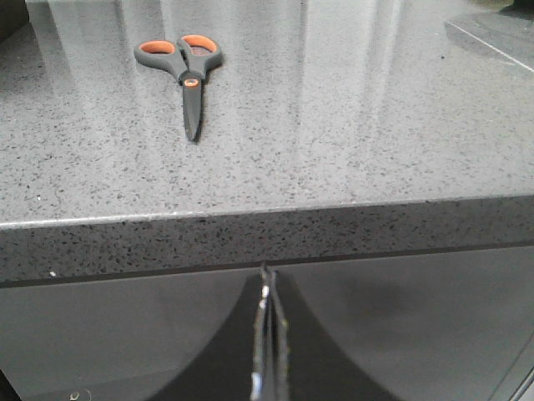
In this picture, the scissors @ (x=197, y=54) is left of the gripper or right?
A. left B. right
A. left
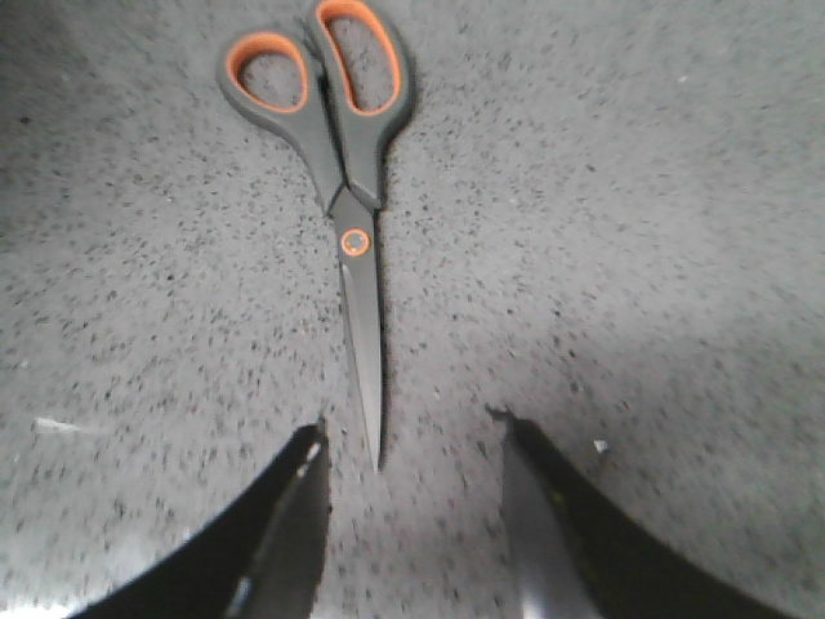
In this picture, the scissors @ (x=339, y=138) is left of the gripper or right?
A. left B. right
A. left
